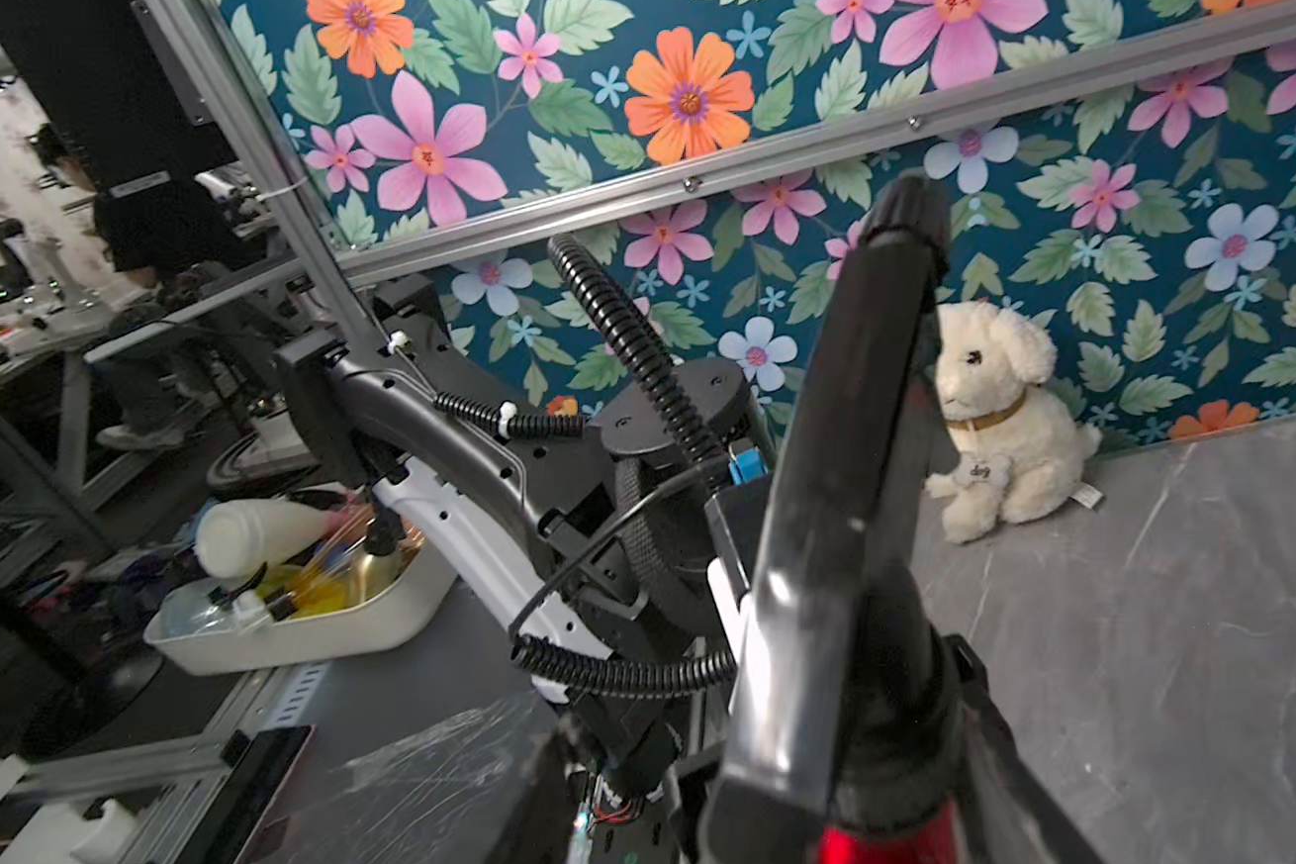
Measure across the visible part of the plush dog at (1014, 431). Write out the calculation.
Actual span ≈ 19.8 cm
Edges: (1009, 522), (1021, 315)
Span in pixels = √((1021 − 1009)² + (522 − 315)²) = 207 px
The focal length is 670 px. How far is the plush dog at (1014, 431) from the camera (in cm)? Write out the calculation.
Distance = focal length × actual span ÷ span in pixels = 670 × 19.8 ÷ 207 = 64.1 cm
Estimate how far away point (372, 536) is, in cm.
71.6
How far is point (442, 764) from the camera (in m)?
0.642
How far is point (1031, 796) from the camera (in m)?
0.078
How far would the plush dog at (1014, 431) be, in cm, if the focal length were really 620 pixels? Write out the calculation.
Distance = focal length × actual span ÷ span in pixels = 620 × 19.8 ÷ 207 = 59.3 cm
